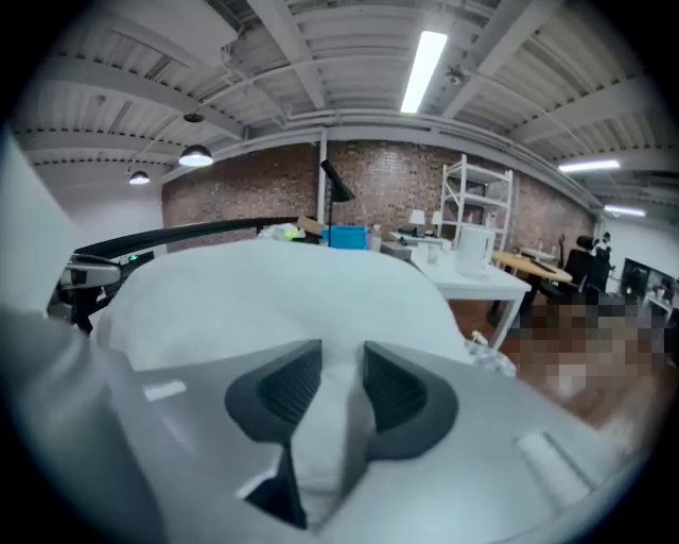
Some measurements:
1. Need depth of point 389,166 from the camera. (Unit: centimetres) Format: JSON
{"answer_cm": 247}
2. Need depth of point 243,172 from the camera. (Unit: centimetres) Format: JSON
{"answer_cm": 291}
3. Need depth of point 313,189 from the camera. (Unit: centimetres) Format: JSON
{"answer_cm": 279}
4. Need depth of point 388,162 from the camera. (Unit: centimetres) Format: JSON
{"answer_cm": 245}
